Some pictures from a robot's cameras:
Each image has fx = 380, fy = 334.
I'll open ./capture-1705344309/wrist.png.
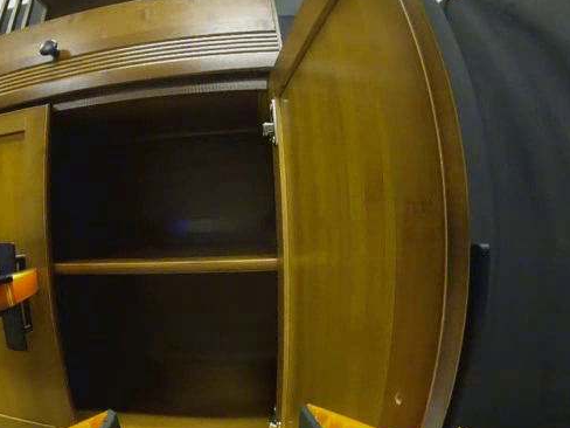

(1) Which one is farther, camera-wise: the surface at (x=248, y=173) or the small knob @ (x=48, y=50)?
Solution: The surface at (x=248, y=173).
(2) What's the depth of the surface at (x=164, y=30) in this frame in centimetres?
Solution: About 40.3 centimetres.
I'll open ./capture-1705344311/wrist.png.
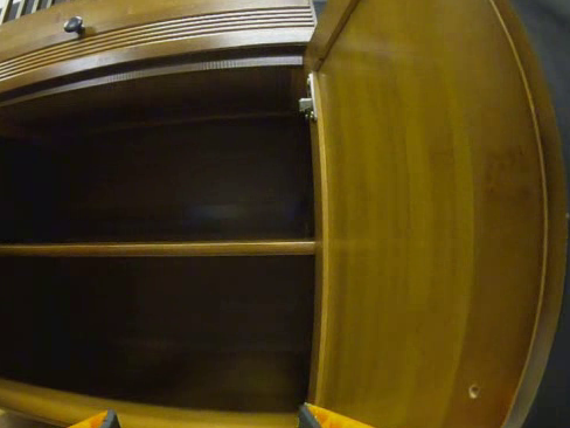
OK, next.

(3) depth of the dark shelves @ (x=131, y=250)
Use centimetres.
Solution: About 37.8 centimetres.
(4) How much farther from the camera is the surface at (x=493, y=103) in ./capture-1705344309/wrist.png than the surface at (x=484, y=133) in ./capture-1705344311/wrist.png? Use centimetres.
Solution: 81.9 centimetres.
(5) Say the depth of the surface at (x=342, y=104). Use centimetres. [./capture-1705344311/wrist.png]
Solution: About 27.4 centimetres.
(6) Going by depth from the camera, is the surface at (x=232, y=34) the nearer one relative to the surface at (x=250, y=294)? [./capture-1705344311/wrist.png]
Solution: Yes.
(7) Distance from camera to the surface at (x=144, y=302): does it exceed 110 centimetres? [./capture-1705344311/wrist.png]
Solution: No.
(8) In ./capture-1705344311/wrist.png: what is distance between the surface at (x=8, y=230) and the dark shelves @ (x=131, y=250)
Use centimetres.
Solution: About 40.3 centimetres.
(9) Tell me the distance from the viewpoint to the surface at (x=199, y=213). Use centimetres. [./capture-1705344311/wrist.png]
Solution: About 71.2 centimetres.
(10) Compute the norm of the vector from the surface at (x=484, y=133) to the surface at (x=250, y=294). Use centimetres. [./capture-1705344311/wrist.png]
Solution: About 67.0 centimetres.
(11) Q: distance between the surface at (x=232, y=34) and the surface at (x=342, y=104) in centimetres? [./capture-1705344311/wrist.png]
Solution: About 19.8 centimetres.
